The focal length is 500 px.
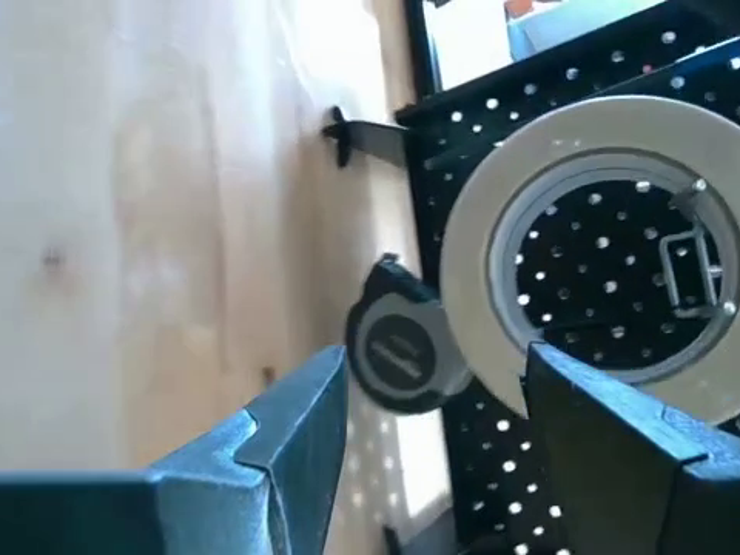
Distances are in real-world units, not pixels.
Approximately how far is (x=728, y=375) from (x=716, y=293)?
119 millimetres

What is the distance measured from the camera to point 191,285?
202 mm

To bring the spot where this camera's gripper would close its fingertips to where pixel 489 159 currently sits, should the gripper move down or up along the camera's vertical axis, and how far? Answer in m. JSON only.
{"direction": "up", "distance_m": 0.062}

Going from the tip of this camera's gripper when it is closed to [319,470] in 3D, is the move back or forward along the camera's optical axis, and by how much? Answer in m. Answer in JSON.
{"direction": "back", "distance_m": 0.029}

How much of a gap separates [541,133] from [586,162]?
1.9cm

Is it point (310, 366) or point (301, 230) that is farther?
point (301, 230)

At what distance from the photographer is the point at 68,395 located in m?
0.156

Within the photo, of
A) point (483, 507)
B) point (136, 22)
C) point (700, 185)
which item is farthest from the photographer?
point (483, 507)

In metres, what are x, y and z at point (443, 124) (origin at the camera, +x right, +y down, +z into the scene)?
(0.050, -0.103, 0.334)

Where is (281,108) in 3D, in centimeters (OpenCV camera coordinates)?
(-4.7, -9.1, 27.0)

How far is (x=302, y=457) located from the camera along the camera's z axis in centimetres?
7.0

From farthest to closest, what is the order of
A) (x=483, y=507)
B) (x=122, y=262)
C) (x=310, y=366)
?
1. (x=483, y=507)
2. (x=122, y=262)
3. (x=310, y=366)

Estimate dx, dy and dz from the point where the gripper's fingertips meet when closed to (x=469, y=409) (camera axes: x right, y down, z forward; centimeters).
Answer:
(4.9, 6.7, 21.2)

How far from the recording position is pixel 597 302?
278mm

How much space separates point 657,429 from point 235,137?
0.217 m

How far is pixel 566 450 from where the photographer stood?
0.084 m

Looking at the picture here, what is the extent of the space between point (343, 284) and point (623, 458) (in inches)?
9.18

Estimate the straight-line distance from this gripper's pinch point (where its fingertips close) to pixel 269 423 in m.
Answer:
0.049

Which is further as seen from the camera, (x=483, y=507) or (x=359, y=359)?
(x=483, y=507)

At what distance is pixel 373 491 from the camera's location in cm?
28.5

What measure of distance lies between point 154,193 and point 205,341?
61 millimetres

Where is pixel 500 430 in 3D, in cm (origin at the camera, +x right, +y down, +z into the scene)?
(8.2, 9.7, 31.0)

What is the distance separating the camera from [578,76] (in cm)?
28.6

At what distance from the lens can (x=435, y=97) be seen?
328mm

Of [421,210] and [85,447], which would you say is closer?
[85,447]

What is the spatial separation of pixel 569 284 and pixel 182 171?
8.46 inches

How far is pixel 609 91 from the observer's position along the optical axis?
27.5cm
